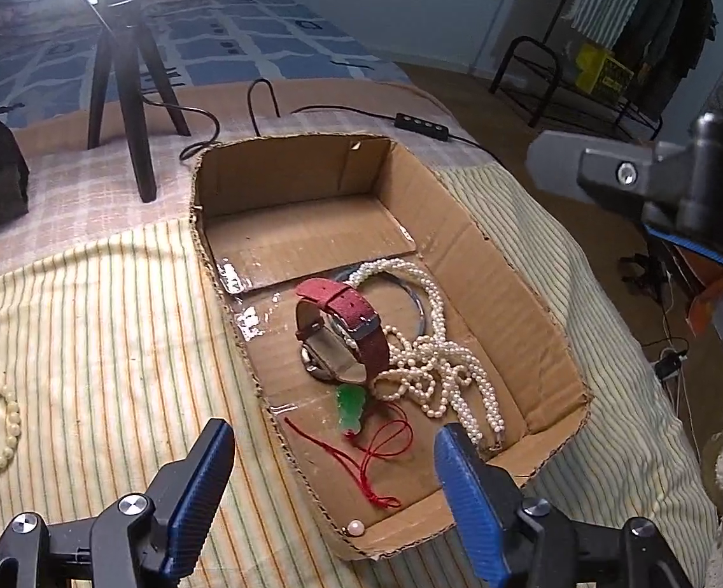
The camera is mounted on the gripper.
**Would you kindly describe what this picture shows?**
An open cardboard box holding a watch with a red strap, strands of white beads and a green pendant on a red cord sits on striped fabric, with gripper fingers in the foreground.

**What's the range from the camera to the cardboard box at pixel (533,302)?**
around 9 inches

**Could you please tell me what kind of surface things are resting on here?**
They are resting on striped and checked fabric that looks like bedding.

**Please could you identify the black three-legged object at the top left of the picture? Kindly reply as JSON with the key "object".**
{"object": "tripod"}

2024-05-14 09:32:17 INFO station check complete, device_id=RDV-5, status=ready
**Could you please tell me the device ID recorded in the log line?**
The device ID is RDV-5.

